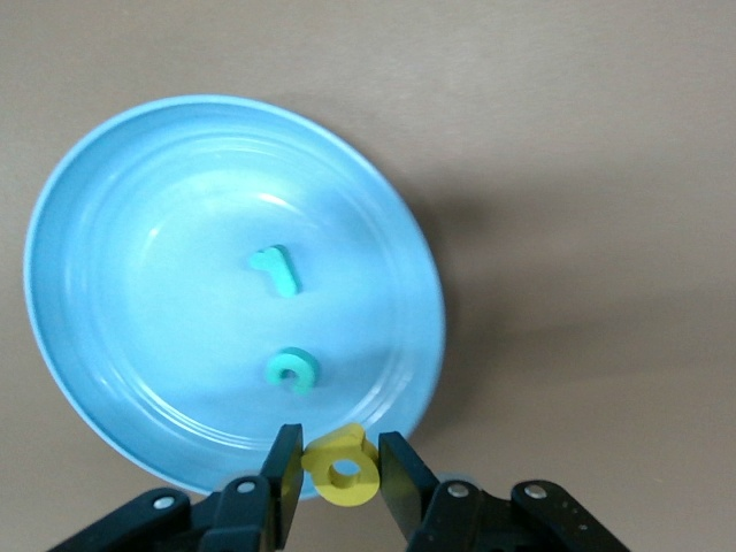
(1) Give the depth of the surface at (286,222) relative to the camera. A rough figure will do.
Solution: approximately 206 millimetres
(2) Range to the surface at (221,424)? A rough figure will do.
Solution: approximately 238 millimetres
(3) What distance separates the surface at (436,171) from the camera? A rough figure will do.
Solution: approximately 197 millimetres
